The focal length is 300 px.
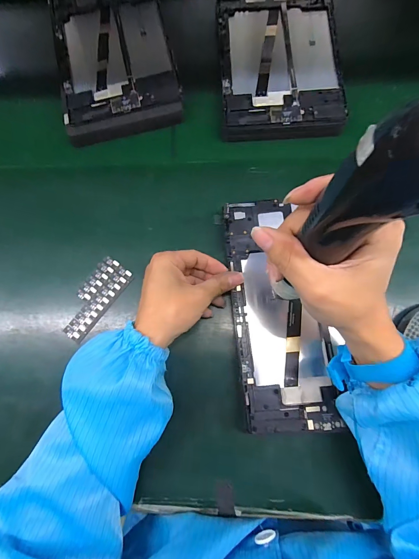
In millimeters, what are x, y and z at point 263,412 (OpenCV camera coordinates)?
(52, 130, 293)

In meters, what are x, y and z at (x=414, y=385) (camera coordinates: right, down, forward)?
(0.136, 0.071, 0.202)

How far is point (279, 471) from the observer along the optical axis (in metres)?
0.31

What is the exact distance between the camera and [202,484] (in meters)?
0.31

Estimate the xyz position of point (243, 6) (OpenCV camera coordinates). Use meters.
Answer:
(0.044, -0.362, 0.403)

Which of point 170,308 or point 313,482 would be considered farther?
point 313,482

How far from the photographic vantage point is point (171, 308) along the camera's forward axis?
270 millimetres

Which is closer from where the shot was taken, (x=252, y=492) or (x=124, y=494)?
(x=124, y=494)

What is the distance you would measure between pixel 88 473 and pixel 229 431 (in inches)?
5.66

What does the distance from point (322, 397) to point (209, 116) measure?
0.37m

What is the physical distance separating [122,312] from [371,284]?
10.04 inches

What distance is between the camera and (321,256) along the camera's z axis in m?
0.19

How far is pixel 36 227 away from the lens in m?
0.36

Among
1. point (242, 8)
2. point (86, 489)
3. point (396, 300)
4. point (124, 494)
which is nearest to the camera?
point (86, 489)

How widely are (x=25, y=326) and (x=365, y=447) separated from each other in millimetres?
366

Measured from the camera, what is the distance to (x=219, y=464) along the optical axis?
0.31 meters

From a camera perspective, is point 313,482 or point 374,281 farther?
point 313,482

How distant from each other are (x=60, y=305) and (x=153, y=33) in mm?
376

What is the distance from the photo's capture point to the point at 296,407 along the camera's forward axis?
29.6 centimetres

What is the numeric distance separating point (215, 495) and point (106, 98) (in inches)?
18.76

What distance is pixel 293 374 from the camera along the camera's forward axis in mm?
304

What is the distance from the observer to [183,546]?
242 mm

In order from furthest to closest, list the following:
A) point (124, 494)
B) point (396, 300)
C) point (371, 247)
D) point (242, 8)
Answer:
1. point (242, 8)
2. point (396, 300)
3. point (124, 494)
4. point (371, 247)
